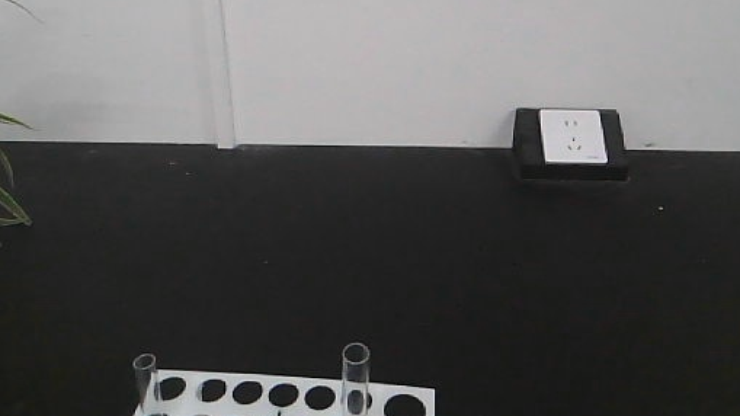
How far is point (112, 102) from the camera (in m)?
1.080
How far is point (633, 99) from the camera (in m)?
1.048
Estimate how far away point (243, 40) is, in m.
1.023
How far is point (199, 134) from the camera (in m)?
1.088
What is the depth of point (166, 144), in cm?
109.2
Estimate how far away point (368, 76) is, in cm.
104.7
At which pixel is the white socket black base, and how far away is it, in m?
(582, 144), 0.997 m
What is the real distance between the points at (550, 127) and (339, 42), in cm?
32.3
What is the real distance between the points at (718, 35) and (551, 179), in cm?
31.3
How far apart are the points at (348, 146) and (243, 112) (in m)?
0.165
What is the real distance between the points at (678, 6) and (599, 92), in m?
0.158
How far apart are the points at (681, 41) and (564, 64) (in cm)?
16.6
